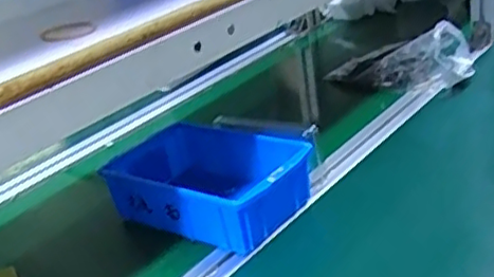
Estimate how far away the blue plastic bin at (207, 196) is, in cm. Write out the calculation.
Endpoints: (102, 167), (306, 202)
Real span: about 22.6 cm
Span in pixels = sqrt((306 - 102)^2 + (202 - 167)^2) = 207 px
Focal length: about 670 px
Distance = focal length * real span / span in pixels = 670 * 22.6 / 207 = 73.1 cm
